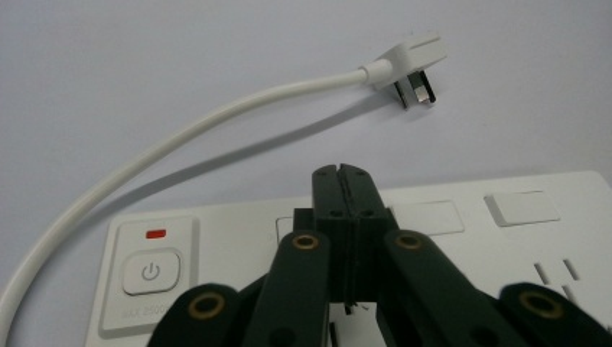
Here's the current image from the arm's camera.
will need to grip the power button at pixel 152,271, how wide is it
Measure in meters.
0.018
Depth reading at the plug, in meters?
0.168
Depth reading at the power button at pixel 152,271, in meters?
0.105
